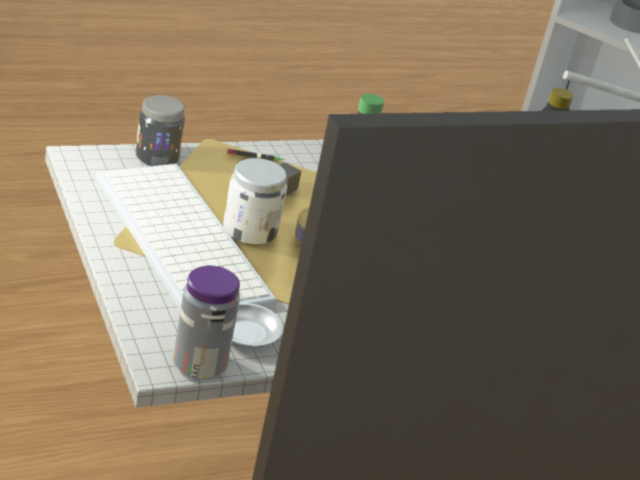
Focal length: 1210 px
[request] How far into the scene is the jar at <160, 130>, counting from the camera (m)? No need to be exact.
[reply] 1.8
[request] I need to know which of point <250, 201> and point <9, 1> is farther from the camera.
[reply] point <9, 1>
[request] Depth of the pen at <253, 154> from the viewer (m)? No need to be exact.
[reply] 1.9
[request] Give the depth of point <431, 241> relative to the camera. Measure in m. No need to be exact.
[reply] 0.9
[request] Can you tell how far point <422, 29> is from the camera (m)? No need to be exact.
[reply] 4.8
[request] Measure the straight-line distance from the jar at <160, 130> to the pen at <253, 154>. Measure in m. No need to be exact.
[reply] 0.2
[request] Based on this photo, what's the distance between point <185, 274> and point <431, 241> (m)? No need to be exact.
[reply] 0.7
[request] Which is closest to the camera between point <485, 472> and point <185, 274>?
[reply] point <485, 472>
